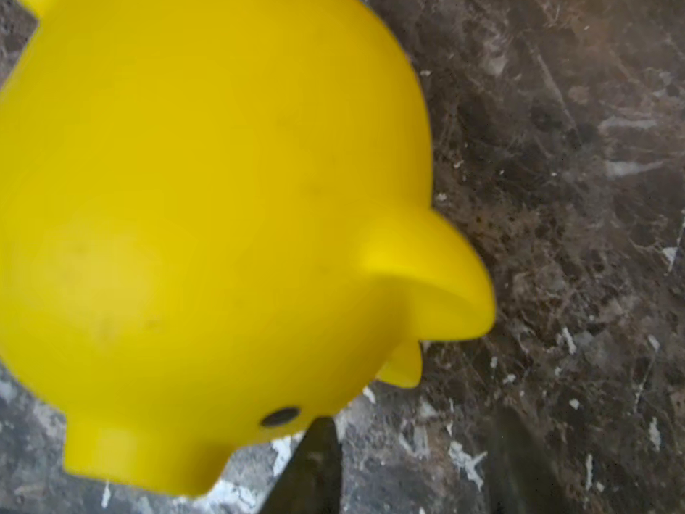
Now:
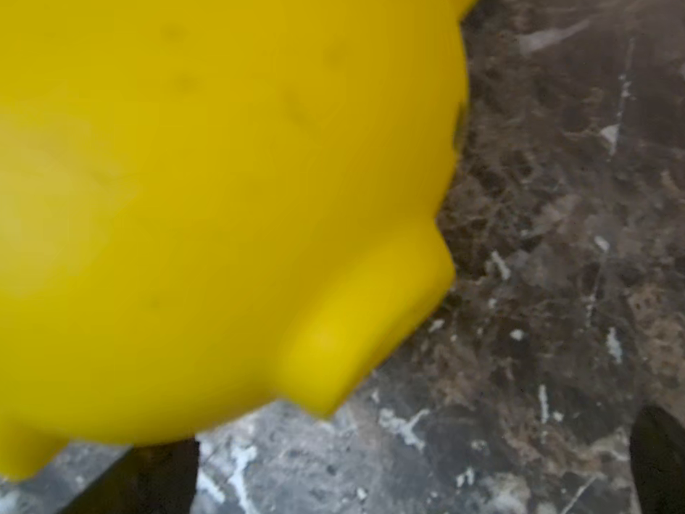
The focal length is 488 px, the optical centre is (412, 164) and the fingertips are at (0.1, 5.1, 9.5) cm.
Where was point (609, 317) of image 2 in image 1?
[653, 408]
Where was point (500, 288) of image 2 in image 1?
[566, 360]
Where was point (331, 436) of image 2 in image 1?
[406, 455]
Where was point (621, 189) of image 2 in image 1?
[674, 301]
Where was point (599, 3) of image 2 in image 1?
[671, 151]
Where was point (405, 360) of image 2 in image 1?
[479, 403]
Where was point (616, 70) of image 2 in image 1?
[679, 205]
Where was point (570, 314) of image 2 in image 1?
[621, 397]
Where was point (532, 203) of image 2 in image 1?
[601, 295]
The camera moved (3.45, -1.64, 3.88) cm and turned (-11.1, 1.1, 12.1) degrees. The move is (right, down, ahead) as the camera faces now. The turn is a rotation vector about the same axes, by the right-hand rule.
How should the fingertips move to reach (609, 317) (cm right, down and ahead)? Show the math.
In image 1: (653, 408)
Lens distortion: small, but non-square pixels can throw off triangulation
Depth ≈ 14.9 cm
Right of the camera ≈ 6.0 cm
Down from the camera ≈ 4.4 cm
Offset = (right, down, depth) - fingertips = (6.0, 4.4, 14.9) - (0.1, 5.1, 9.5) = (5.9, -0.7, 5.4) cm
Is that point where the fingertips would close? no
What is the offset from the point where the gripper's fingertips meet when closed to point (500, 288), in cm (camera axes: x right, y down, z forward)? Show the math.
In image 1: (566, 360)
Lens distortion: small
Corrected for the turn = (566, 360) rotated by (11.1, -1.1, -12.1) degrees = (574, 224)
Shift in x = 574 - 500 = 74 px
Pixels from centre = 574 - 412 = 162 px
Depth = (focal length · move right - pixels from centre · move ahead) / shift = (488 · 3.45 - 162 · 3.88) / 74 = (1683.6 - 628.56) / 74 = 1055.04 / 74 = 14.3 cm
Right of the camera ≈ 2.6 cm
Down from the camera ≈ 3.4 cm
Offset = (right, down, depth) - fingertips = (2.6, 3.4, 14.3) - (0.1, 5.1, 9.5) = (2.5, -1.7, 4.8) cm
Is that point where the fingertips would close? no
